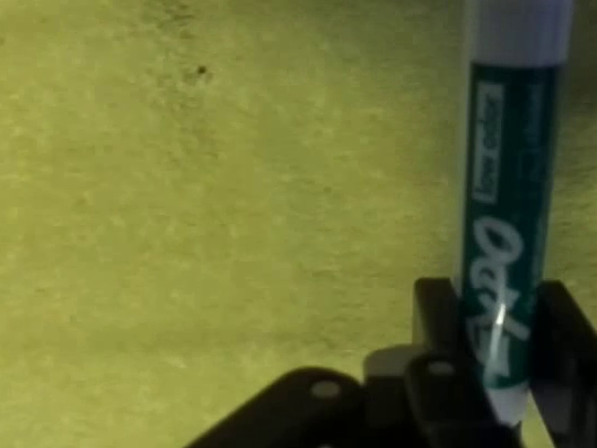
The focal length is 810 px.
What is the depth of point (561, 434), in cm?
14.6
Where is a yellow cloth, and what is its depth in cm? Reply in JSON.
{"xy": [77, 208], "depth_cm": 22.9}
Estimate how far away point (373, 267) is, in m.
0.226
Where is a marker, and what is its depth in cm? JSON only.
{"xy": [513, 141], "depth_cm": 14.6}
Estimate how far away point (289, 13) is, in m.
0.196
